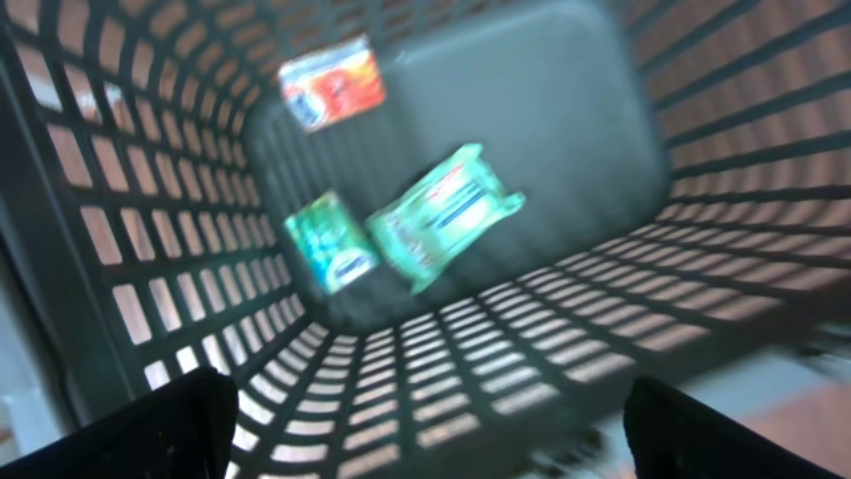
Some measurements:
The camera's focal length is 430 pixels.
Q1. How far forward, along the gripper's axis, is the grey plastic basket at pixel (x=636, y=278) from the tips of the jaws? Roughly is fine. Use a full sentence.
A1. The forward distance from the fingertips along the gripper's pointing direction to the grey plastic basket is 171 mm.

Q2. How far in front of the end effector tip, along its axis, is the small orange packet? Roughly is fine. Use a full sentence.
A2. The gripper's remaining advance to be level with the small orange packet is 290 mm.

Q3. Horizontal alignment with the small orange packet requires moving which way, left or right? Use a full sentence.
A3. To line up with the small orange packet, the gripper must shift left.

Q4. how far is the grey plastic basket off the gripper centerline, left or right? Roughly is fine. Use a full sentence.
A4. The side-to-side move that centers the gripper on the grey plastic basket is 136 mm right.

